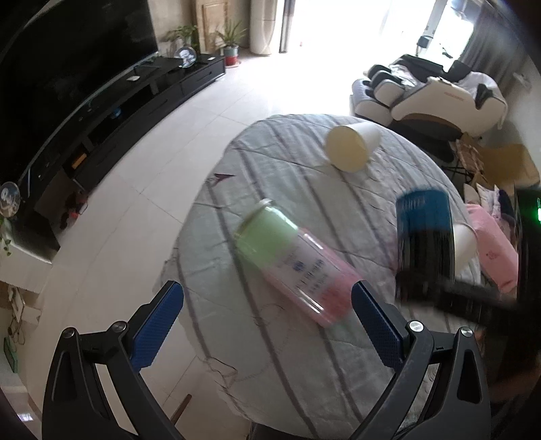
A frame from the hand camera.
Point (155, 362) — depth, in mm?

Approximately 707 mm

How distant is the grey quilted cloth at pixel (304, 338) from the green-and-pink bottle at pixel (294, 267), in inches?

Approximately 3.8 in

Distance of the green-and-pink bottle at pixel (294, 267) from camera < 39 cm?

Yes

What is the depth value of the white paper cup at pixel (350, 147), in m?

Approximately 0.260 m

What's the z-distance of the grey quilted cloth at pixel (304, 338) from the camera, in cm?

Approximately 20.3 cm

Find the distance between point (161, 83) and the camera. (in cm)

Approximately 115.7 cm

